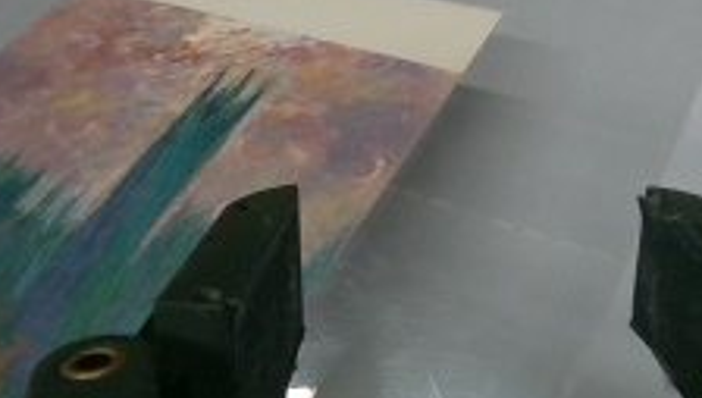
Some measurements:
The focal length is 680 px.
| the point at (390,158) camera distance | 13.7cm |
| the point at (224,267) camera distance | 7.7cm |
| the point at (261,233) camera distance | 8.5cm |
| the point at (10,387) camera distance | 12.5cm |
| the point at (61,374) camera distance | 6.7cm |
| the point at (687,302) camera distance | 8.1cm |
